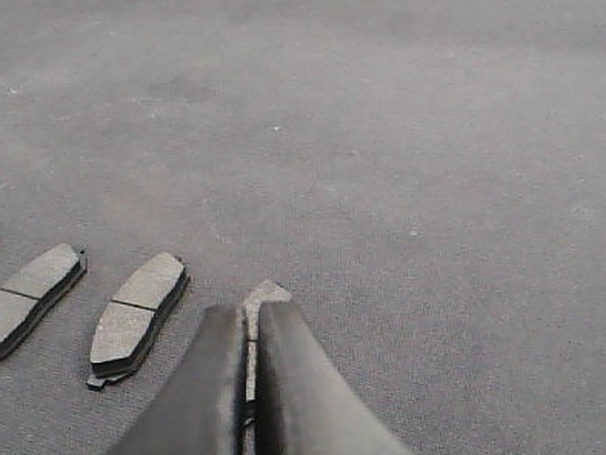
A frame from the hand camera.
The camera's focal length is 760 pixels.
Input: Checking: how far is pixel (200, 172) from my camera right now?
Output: 0.621m.
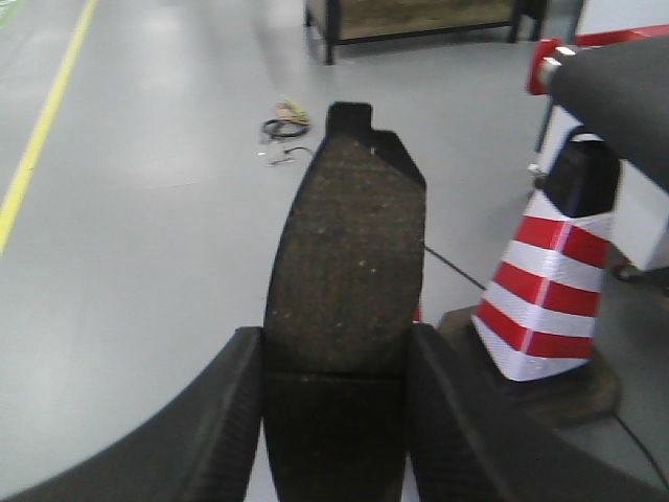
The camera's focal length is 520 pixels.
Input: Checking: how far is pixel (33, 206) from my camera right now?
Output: 1.856m.
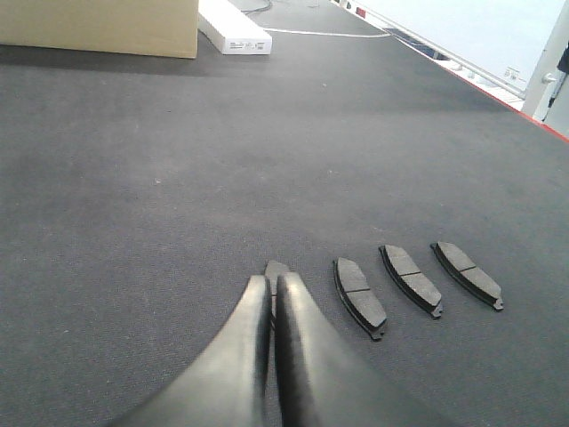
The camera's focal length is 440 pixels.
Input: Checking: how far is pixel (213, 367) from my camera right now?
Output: 0.080m.
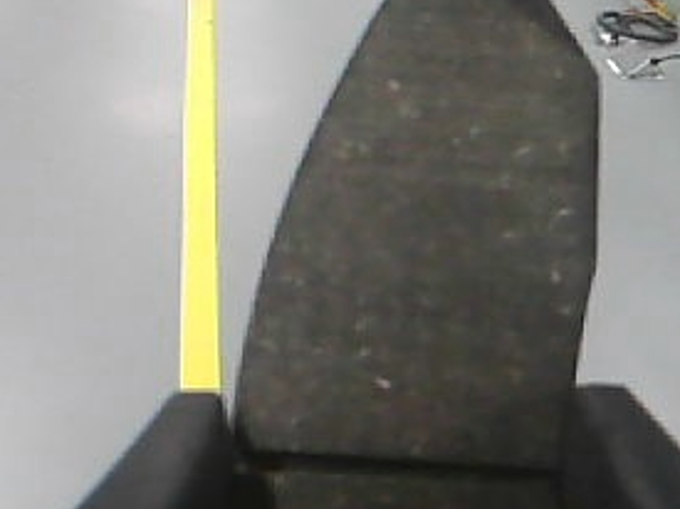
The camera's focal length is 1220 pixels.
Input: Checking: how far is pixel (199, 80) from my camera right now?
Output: 2.441m.
